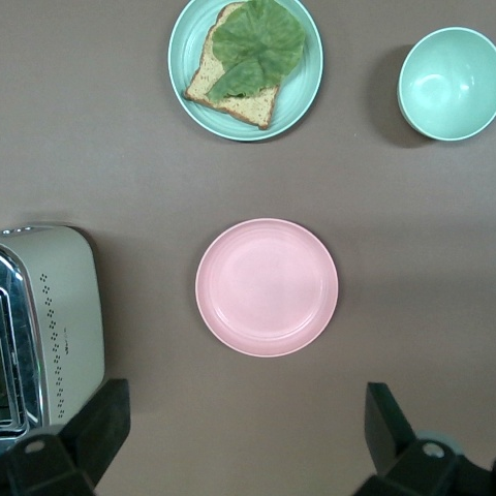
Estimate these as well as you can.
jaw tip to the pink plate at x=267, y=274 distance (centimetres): 40.7
